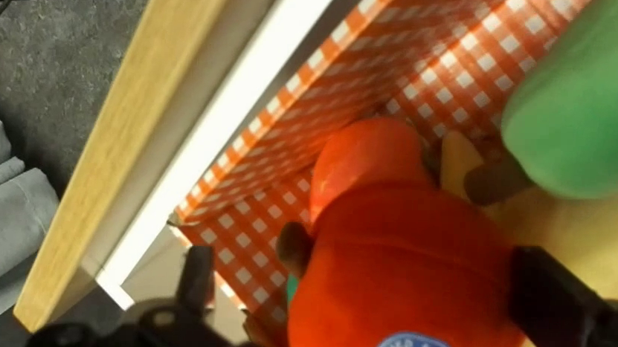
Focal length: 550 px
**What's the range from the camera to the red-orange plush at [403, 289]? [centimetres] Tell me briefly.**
It's roughly 14.7 cm from the lens.

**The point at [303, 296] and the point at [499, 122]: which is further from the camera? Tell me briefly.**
The point at [499, 122] is deeper.

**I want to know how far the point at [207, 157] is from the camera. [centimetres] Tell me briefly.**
Estimated at 19.1 cm.

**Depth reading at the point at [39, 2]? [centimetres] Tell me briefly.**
The point at [39, 2] sits about 137.9 cm away.

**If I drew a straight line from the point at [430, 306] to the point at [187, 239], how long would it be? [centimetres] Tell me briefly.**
It's about 10.3 cm.

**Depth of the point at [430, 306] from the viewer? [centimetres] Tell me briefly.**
I'd say 14.6 cm.

